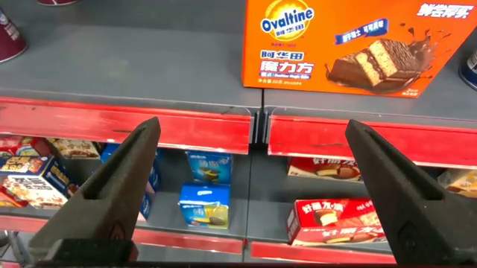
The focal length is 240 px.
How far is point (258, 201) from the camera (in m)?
0.60
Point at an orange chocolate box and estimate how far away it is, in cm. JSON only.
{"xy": [336, 45], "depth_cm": 20.4}
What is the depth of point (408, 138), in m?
0.22
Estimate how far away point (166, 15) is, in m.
0.35
